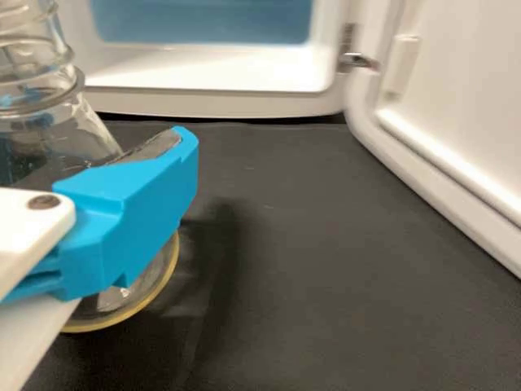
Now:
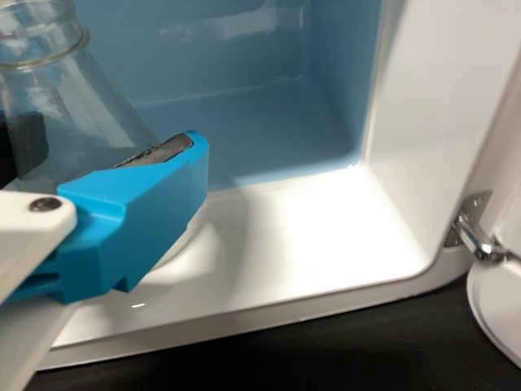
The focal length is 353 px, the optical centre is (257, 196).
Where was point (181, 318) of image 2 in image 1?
[165, 89]
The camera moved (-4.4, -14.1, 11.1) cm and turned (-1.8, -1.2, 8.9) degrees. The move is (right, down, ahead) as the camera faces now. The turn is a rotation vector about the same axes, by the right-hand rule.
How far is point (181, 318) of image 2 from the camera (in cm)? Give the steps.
Same point in image 1: (165, 89)
Lens distortion: small
Without the rotation = (165, 89) rotated by (1.8, 1.2, -8.9) degrees = (156, 93)
Parallax in y = 93 - 318 = -225 px
Pixels from centre = 93 - 196 = -103 px
Depth = (focal length * move down - pixels from centre * move ahead) / parallax = (353 * (-14.1) - (-103) * 11.1) / (-225) = (-4977.3 - (-1143.3)) / (-225) = -3834 / (-225) = 17.0 cm
